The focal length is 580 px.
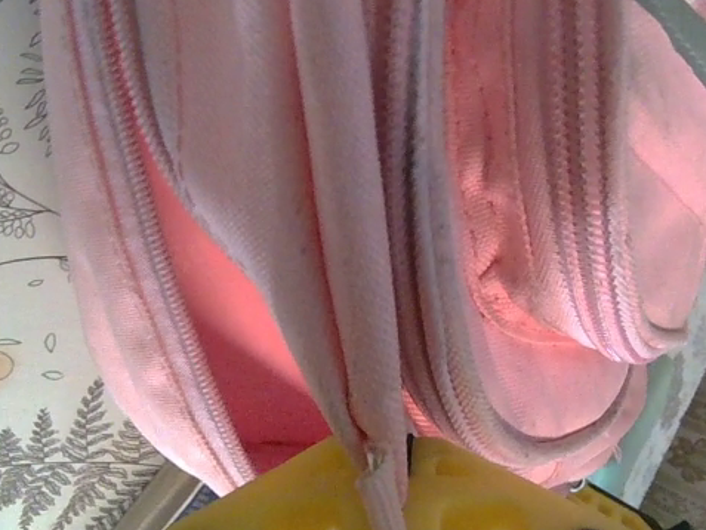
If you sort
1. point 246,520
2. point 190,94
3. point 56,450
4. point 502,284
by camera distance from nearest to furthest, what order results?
point 246,520
point 190,94
point 502,284
point 56,450

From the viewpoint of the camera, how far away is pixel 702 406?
835 millimetres

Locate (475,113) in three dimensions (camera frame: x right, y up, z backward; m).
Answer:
(0.024, 0.030, -0.111)

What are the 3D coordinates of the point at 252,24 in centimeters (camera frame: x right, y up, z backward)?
(-1.5, 3.6, -8.7)

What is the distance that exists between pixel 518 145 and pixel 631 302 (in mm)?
38

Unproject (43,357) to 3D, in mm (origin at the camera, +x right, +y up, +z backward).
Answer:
(-105, -31, -200)

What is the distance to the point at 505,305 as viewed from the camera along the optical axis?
0.12 m

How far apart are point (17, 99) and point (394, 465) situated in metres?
0.16

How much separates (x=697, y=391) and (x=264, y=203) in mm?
956

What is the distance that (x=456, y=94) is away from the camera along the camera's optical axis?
0.11 m

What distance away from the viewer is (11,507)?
0.21 metres

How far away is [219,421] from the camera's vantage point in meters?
0.12

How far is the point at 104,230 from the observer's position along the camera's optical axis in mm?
114

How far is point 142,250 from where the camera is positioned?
112 millimetres

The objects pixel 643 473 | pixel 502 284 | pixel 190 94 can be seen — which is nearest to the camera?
pixel 190 94

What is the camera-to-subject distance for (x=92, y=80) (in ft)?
0.35

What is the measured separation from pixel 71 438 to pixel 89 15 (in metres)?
0.17

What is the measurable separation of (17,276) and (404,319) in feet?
0.48

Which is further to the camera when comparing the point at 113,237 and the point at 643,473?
the point at 643,473

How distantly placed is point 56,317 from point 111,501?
0.271 ft

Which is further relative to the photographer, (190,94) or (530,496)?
(190,94)

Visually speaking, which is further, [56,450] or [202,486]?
[202,486]

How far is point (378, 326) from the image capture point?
0.260ft
